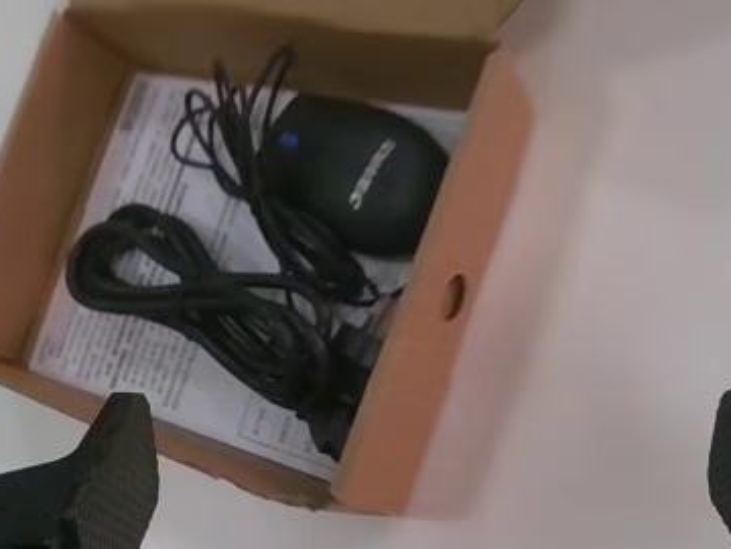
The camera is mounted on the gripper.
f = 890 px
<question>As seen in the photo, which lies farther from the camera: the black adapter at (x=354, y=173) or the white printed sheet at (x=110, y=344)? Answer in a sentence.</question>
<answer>The white printed sheet, it's more distant.</answer>
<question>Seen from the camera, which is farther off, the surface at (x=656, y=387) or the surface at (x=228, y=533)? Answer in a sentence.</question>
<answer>I think the surface at (x=228, y=533).</answer>
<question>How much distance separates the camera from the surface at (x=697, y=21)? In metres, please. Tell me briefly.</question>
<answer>0.348m, roughly.</answer>
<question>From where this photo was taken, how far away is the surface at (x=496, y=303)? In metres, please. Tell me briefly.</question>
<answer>About 0.352m from the camera.</answer>
